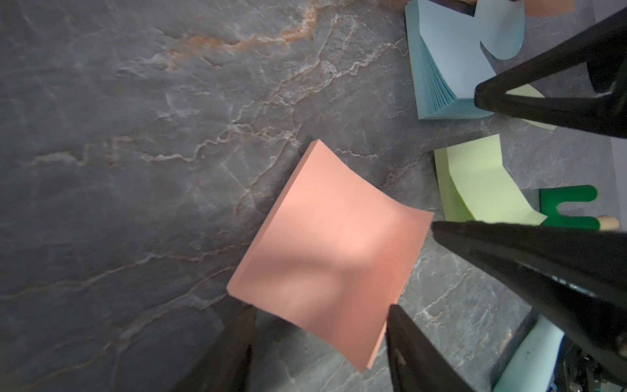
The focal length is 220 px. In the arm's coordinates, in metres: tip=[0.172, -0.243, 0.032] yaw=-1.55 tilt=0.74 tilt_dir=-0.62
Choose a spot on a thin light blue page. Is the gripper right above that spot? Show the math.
Thin light blue page: at (499, 15)
Spot straight below the gripper: (303, 306)
Gap right in the picture ~ 0.208 m
Gap up in the picture ~ 0.226 m
Picture right, in the arm's axes = (cos(yaw), sin(yaw)) = (cos(-1.55), sin(-1.55)) = (0.021, -1.000)
Picture up, in the arm's axes = (-sin(yaw), cos(yaw)) = (1.000, 0.021)
Move = gap right * picture right + gap up * picture up = 0.208 * (0.021, -1.000) + 0.226 * (1.000, 0.021) = (0.230, -0.203) m
Goal = tip + move = (0.172, -0.243) + (0.230, -0.203) = (0.402, -0.446) m
Length of the move = sqrt(0.230**2 + (-0.203)**2) = 0.307 m
Lined up (within 0.02 m)? 0.307 >= 0.02, so no
